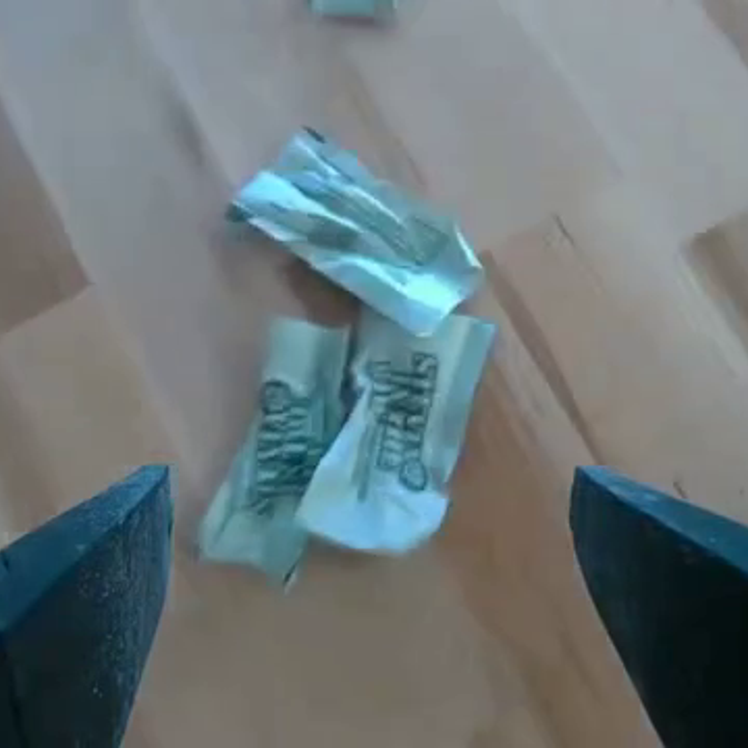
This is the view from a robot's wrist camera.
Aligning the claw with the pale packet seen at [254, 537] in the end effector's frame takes 1.0 in left and 1.4 in down.
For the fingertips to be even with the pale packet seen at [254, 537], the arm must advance 1.6 in.
